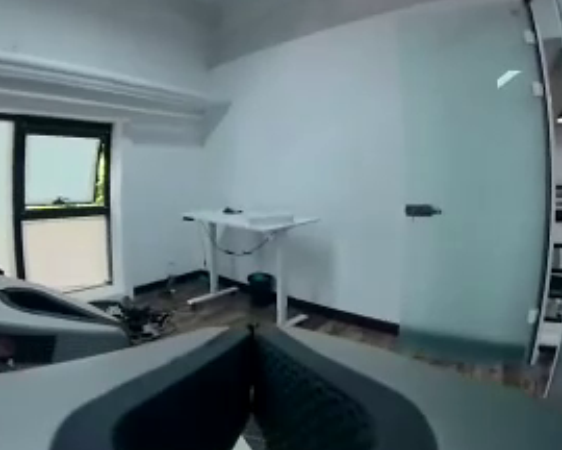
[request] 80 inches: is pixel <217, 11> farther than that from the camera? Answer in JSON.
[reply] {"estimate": true}
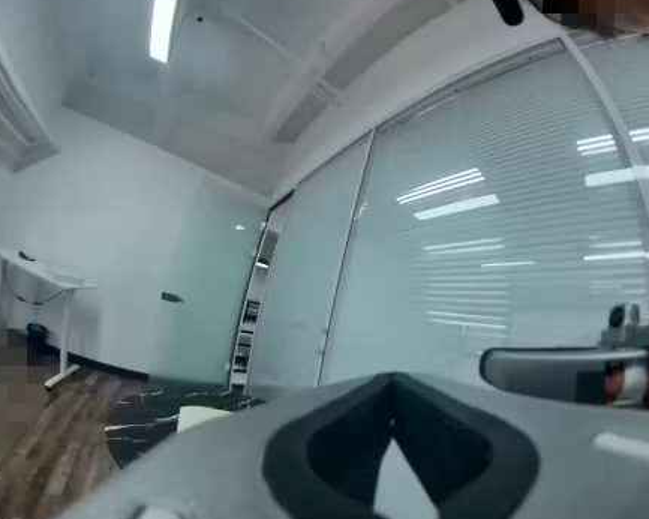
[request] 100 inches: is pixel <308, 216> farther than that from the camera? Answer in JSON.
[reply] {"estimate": false}
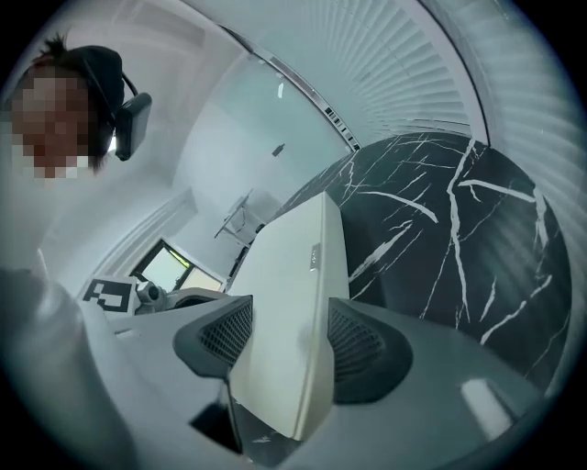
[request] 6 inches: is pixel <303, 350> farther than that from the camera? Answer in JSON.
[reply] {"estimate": false}
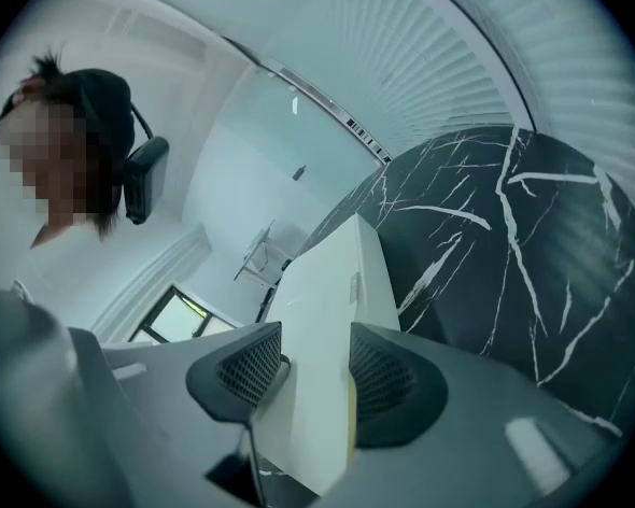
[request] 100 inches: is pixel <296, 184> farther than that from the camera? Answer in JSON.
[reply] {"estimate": false}
